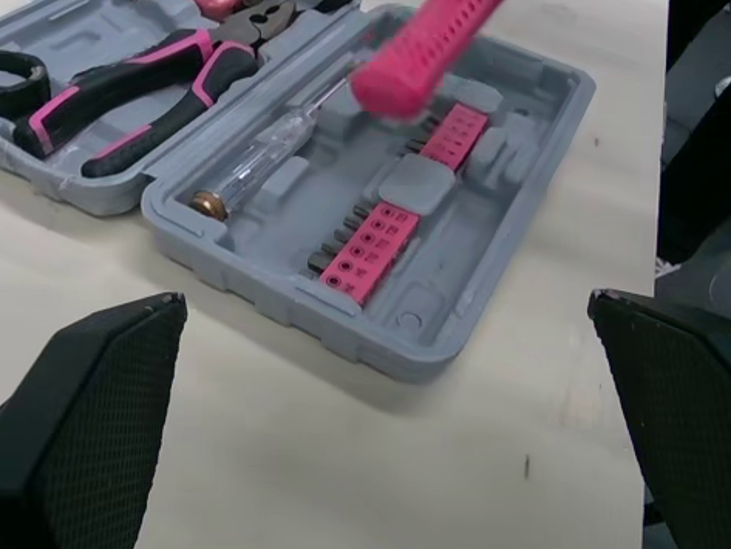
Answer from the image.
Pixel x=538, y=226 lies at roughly 24 cm from the camera.
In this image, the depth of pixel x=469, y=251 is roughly 22 cm.
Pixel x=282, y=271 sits 20 cm from the camera.
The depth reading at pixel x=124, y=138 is 22 cm.
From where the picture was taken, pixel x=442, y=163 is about 24 cm away.
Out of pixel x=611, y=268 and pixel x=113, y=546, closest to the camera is pixel x=113, y=546.
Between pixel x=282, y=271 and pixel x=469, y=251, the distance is 7 cm.
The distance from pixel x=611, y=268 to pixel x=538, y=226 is 3 cm.
